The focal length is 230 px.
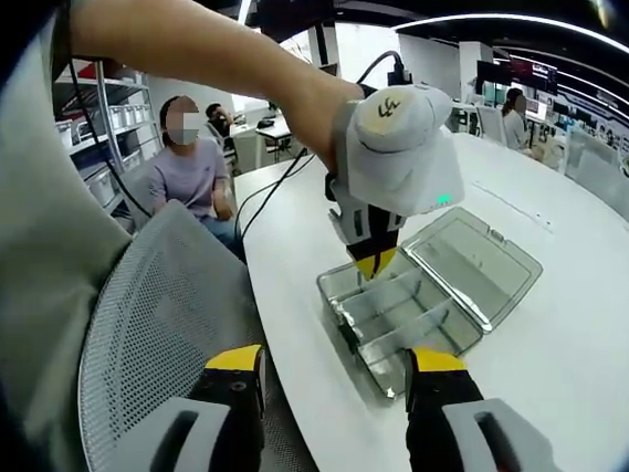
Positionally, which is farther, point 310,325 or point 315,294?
point 315,294

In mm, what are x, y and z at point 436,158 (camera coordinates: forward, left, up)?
(104, -62, 41)

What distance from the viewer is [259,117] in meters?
2.429

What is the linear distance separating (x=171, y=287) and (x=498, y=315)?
0.356 metres

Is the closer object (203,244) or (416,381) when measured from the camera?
(416,381)

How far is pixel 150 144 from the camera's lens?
7.831 feet

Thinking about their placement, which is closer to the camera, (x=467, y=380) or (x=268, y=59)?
(x=467, y=380)

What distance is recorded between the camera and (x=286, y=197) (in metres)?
0.569

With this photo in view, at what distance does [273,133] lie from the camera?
0.854 meters

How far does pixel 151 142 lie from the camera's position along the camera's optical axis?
241.3cm

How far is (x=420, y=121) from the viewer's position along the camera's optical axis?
0.086 meters

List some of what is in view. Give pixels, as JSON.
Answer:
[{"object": "mesh chair", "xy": [149, 308]}]

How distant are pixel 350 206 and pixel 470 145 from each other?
1.009 meters

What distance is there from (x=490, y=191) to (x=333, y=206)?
413 mm

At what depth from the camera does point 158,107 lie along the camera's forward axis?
9.041 feet

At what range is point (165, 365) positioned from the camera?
0.154m

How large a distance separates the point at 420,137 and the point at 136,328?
0.252 metres

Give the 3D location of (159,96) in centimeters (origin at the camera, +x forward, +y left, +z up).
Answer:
(269.1, 257.9, 231.0)
